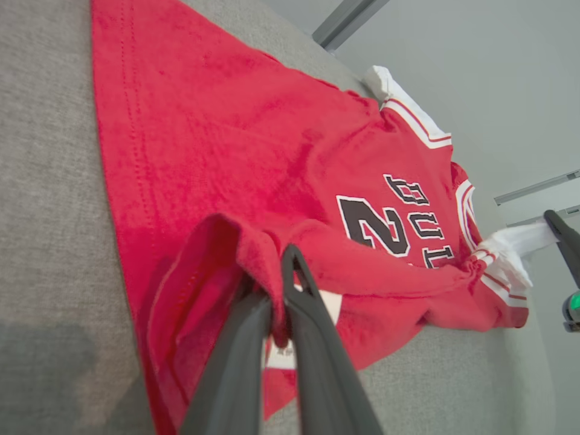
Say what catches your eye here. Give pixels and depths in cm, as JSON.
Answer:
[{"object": "red fabric", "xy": [236, 121], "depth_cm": 17.1}]

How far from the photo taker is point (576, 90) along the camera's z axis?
0.725m

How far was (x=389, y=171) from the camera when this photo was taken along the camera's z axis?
27.3cm

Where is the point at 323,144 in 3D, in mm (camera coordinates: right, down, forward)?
(23, -51, 210)

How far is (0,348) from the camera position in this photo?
0.253 ft

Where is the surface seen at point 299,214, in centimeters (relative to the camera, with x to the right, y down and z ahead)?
(0.6, -0.1, 17.3)

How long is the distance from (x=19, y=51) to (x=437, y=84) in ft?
2.638

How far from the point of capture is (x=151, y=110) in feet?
0.444

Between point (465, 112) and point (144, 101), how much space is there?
884 mm

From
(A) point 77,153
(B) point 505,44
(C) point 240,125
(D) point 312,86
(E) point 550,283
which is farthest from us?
(E) point 550,283

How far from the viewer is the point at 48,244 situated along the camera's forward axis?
0.306 ft

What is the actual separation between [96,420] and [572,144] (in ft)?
4.250

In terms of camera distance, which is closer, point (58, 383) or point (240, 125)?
point (58, 383)

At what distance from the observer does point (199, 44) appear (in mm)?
169

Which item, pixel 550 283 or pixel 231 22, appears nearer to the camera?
pixel 231 22

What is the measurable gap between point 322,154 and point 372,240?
71 millimetres

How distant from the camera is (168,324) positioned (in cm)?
10.4

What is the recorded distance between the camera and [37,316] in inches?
3.35
